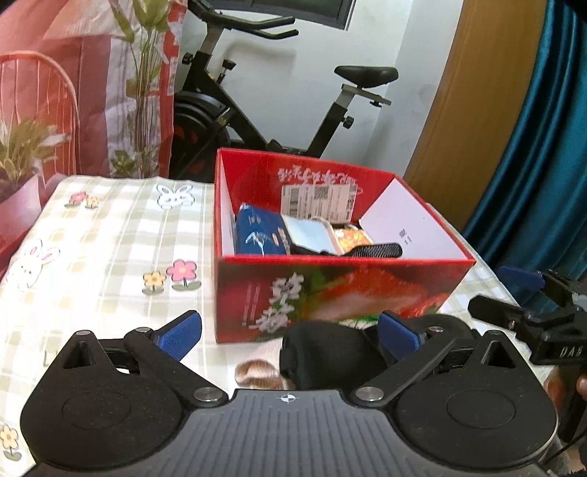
The camera sees the wooden door seen at x=476, y=91 at a depth of 23 in.
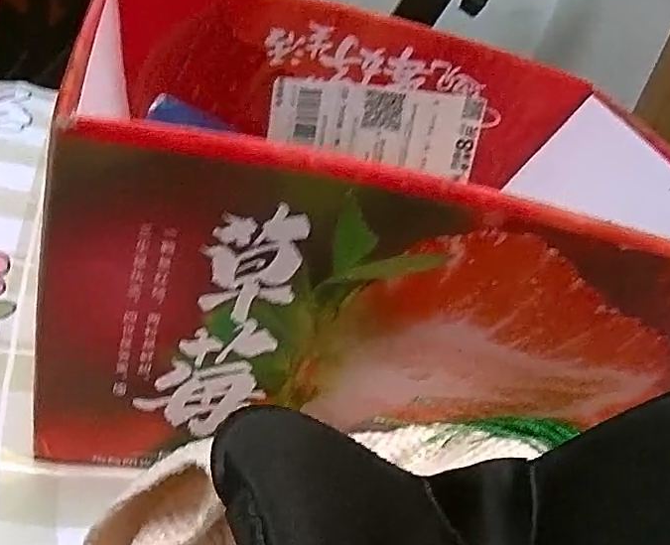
The camera sees the red strawberry box seen at x=440, y=276 at a depth of 9 in.
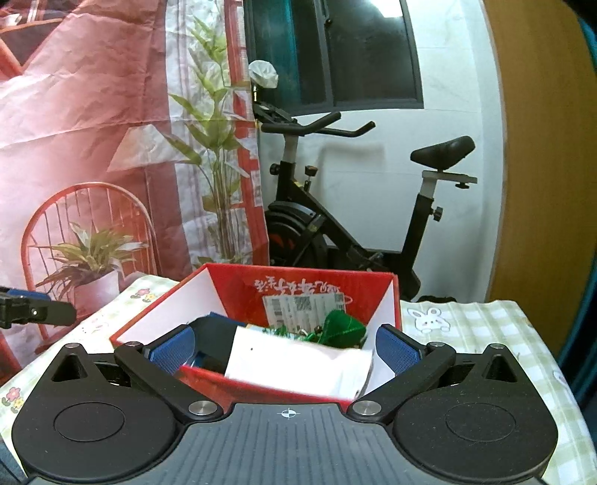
The camera sees the exercise bike seen at x=336, y=231 at a depth of 44 in.
